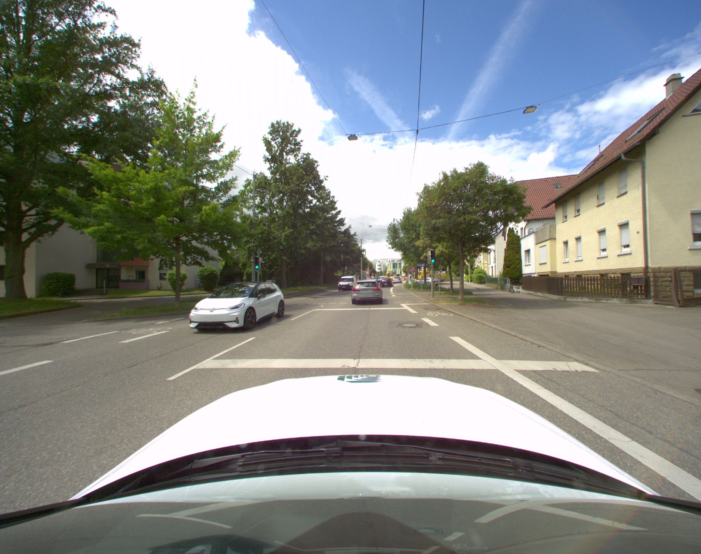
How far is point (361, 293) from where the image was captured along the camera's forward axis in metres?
14.8

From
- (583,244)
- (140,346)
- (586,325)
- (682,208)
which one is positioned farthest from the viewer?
(583,244)

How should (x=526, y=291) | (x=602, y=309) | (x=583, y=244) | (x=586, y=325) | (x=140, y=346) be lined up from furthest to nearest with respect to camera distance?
(x=526, y=291), (x=583, y=244), (x=602, y=309), (x=586, y=325), (x=140, y=346)

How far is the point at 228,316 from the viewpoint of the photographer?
8568 mm

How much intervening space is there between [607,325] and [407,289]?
21.3 m

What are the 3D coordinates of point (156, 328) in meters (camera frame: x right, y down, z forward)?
(-6.86, 1.81, 9.03)

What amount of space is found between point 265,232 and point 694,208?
1023 inches

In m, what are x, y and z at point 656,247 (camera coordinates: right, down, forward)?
(14.07, -1.30, 12.27)

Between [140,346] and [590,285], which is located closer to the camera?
[140,346]

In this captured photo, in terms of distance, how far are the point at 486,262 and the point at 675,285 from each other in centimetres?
5244

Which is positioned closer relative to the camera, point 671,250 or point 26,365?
point 26,365

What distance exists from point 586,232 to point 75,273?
43.1m

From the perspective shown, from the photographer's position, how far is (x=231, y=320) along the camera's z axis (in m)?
8.66

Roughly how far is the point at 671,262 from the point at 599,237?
453 centimetres

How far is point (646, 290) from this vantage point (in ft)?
40.6

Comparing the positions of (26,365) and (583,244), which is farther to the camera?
(583,244)

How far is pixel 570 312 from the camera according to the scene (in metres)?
10.5

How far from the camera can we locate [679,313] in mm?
9483

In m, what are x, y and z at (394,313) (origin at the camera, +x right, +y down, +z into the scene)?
(1.65, 1.59, 11.04)

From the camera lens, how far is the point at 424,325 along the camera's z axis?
8224 mm

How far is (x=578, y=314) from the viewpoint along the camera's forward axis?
386 inches

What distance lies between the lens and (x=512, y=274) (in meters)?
29.4

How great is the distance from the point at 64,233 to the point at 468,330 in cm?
3448
